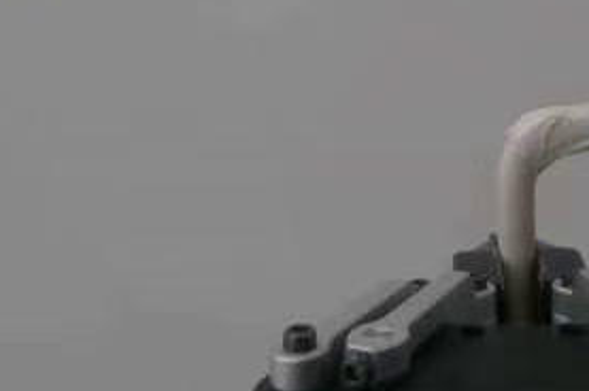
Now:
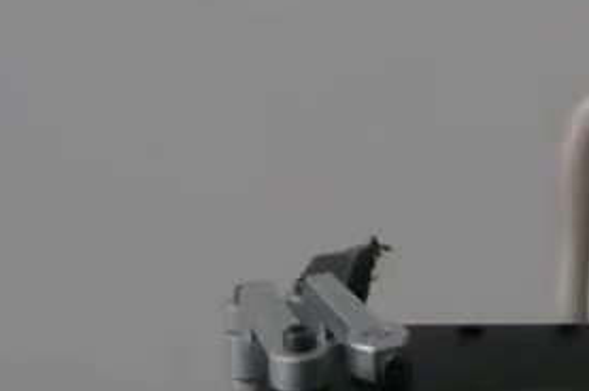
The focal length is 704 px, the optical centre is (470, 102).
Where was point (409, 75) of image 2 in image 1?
[520, 56]
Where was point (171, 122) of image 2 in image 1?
[273, 60]
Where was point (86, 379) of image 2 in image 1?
[142, 300]
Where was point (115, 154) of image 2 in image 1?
[213, 81]
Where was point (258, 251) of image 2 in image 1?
[335, 207]
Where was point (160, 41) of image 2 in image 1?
out of view
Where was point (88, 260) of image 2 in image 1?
[167, 182]
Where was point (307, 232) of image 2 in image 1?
[387, 197]
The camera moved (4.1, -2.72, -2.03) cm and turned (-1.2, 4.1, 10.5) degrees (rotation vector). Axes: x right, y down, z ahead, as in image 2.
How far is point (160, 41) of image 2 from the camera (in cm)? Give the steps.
Match in image 1: out of view, so can't triangulate
Depth by eye ≈ 55.7 cm
